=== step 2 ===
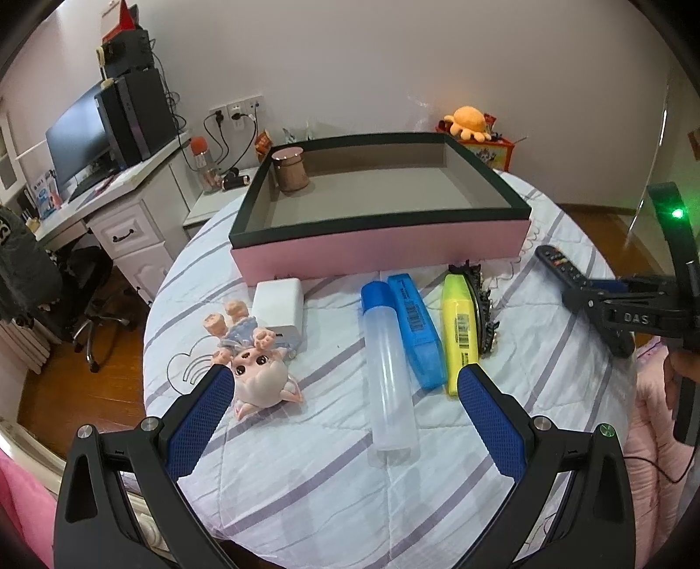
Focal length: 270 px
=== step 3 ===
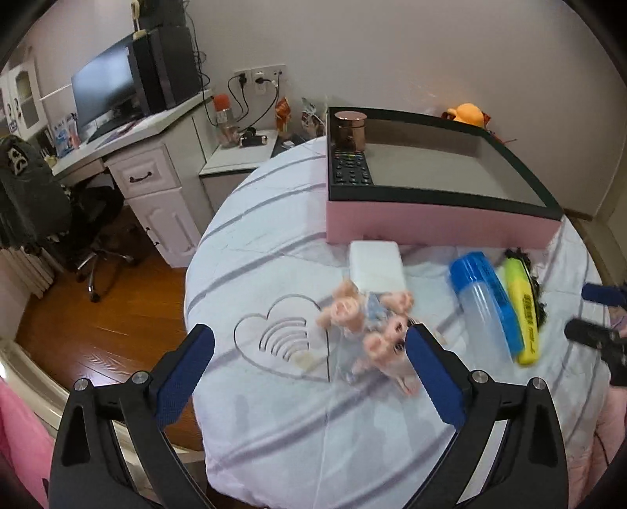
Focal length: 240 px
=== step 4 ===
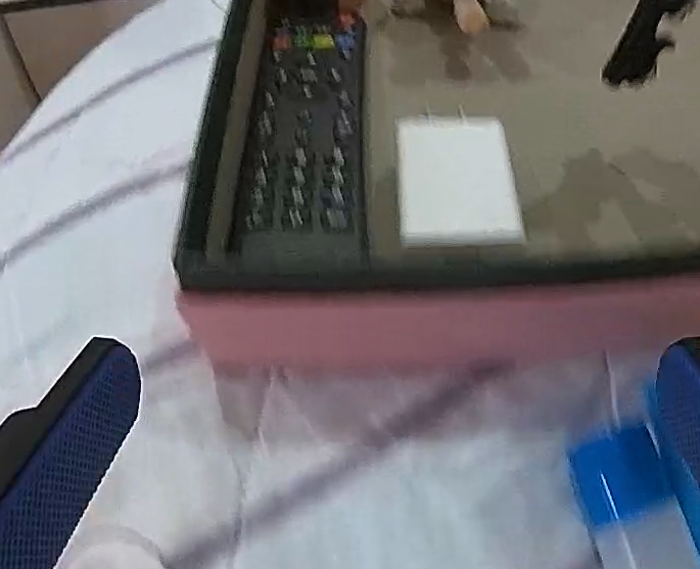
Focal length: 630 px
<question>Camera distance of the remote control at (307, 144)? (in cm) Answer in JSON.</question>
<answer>{"answer_cm": 21.8}</answer>
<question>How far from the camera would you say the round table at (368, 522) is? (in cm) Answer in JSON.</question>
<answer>{"answer_cm": 17.1}</answer>
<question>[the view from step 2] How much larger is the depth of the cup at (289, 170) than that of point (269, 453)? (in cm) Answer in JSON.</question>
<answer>{"answer_cm": 19.3}</answer>
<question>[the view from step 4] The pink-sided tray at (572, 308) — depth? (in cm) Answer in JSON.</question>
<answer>{"answer_cm": 16.3}</answer>
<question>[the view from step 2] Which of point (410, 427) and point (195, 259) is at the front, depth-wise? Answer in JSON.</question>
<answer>{"answer": "point (410, 427)"}</answer>
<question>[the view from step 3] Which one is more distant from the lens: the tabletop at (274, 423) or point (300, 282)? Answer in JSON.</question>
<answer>{"answer": "point (300, 282)"}</answer>
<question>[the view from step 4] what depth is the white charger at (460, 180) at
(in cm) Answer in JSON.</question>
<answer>{"answer_cm": 20.0}</answer>
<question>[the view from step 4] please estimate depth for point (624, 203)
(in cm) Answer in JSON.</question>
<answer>{"answer_cm": 22.0}</answer>
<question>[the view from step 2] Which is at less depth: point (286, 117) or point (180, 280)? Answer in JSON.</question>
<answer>{"answer": "point (180, 280)"}</answer>
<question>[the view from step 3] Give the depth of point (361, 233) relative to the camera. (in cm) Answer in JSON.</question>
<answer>{"answer_cm": 20.1}</answer>
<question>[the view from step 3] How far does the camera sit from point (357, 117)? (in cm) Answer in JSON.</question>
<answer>{"answer_cm": 28.5}</answer>
